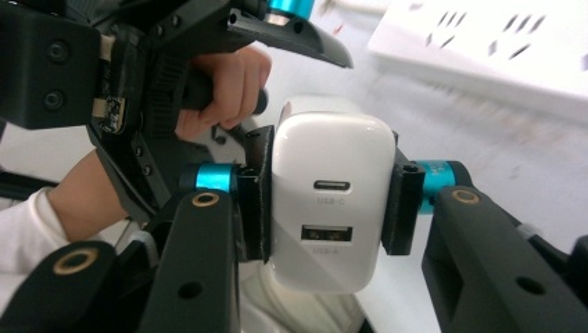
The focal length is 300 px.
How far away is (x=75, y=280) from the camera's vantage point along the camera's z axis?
5.1 centimetres

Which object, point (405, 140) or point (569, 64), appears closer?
point (569, 64)

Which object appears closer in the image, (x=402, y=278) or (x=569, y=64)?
(x=569, y=64)

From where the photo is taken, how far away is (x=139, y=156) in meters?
0.147

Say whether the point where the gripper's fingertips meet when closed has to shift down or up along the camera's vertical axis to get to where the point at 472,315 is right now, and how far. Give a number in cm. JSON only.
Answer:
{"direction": "down", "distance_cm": 2.2}

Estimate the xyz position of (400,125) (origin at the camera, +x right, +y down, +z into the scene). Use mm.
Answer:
(78, -30, 222)

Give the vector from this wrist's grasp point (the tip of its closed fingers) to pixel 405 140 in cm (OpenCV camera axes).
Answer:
(7.1, -2.4, 10.2)

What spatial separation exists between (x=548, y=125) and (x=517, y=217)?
5.0 cm

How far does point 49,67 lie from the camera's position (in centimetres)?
12.2

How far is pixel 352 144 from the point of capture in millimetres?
85

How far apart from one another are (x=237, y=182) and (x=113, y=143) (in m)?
0.104

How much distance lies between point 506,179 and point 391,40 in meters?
0.120

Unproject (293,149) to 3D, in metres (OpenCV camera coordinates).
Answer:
(0.000, -0.005, 0.085)

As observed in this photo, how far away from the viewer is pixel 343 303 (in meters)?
0.402

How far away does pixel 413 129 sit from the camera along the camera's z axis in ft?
0.695

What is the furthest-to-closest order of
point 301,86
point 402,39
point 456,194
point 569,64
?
point 301,86 > point 402,39 > point 569,64 > point 456,194

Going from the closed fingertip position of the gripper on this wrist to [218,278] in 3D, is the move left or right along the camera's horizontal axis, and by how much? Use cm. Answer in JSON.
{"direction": "left", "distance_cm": 2.2}

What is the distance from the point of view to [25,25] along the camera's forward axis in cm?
11.3

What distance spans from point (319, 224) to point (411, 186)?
0.029 m

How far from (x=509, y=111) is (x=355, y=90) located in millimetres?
128

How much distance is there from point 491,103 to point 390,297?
132 millimetres

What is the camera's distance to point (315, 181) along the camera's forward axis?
8.7 centimetres

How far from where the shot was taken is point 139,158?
0.479 feet

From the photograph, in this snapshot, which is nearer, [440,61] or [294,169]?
[294,169]

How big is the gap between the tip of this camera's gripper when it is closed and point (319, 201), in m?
0.024

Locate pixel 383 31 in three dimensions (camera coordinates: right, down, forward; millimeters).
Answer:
(67, -101, 225)

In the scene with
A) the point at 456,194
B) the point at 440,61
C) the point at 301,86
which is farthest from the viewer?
the point at 301,86
